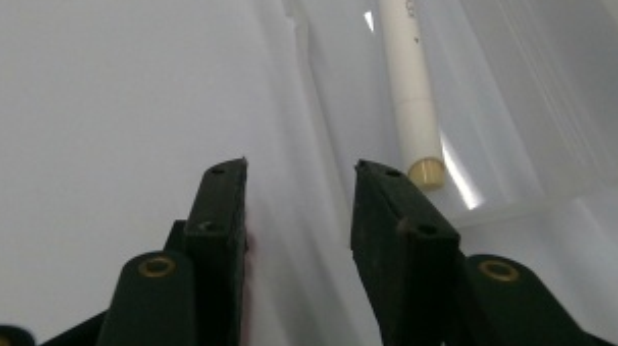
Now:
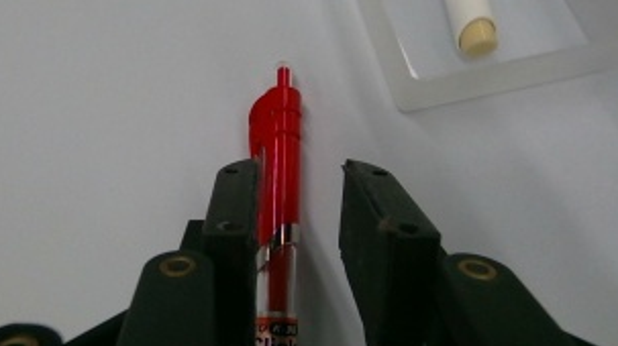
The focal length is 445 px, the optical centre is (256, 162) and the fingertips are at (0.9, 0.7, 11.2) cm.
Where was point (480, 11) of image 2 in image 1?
[429, 151]
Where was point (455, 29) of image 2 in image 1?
[405, 162]
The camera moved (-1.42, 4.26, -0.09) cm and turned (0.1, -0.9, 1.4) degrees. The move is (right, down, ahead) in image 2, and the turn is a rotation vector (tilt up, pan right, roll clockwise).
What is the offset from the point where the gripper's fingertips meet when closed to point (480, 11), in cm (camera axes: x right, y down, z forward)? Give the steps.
In image 1: (429, 151)
Lens distortion: small
Corrected for the turn = (429, 151) rotated by (-0.1, 0.9, -1.4) degrees = (437, 147)
Parallax in y = 147 - 11 = 136 px
Pixels from centre = 147 - 162 = -15 px
Depth = (focal length · move down - pixels from centre · move ahead) / parallax = (445 · 4.26 - (-15) · (-0.09)) / 136 = (1895.7 - 1.35) / 136 = 1894.35 / 136 = 13.9 cm
Right of the camera = (x - centre x) · depth / focal length = (480 - 256) · 13.9 / 445 = 7.0 cm
Down from the camera = (y - centre y) · depth / focal length = (11 - 162) · 13.9 / 445 = -4.7 cm
Offset = (right, down, depth) - fingertips = (7.0, -4.7, 13.9) - (0.9, 0.7, 11.2) = (6.1, -5.4, 2.7) cm
Between the fingers? no
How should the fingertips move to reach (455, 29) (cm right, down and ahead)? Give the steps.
In image 1: (405, 162)
Lens distortion: small
Corrected for the turn = (405, 162) rotated by (-0.1, 0.9, -1.4) degrees = (413, 159)
Parallax in y = 159 - 29 = 130 px
Pixels from centre = 159 - 162 = -3 px
Depth = (focal length · move down - pixels from centre · move ahead) / parallax = (445 · 4.26 - (-3) · (-0.09)) / 130 = (1895.7 - 0.27) / 130 = 1895.43 / 130 = 14.6 cm
Right of the camera = (x - centre x) · depth / focal length = (455 - 256) · 14.6 / 445 = 6.5 cm
Down from the camera = (y - centre y) · depth / focal length = (29 - 162) · 14.6 / 445 = -4.4 cm
Offset = (right, down, depth) - fingertips = (6.5, -4.4, 14.6) - (0.9, 0.7, 11.2) = (5.6, -5.1, 3.4) cm
Between the fingers? no
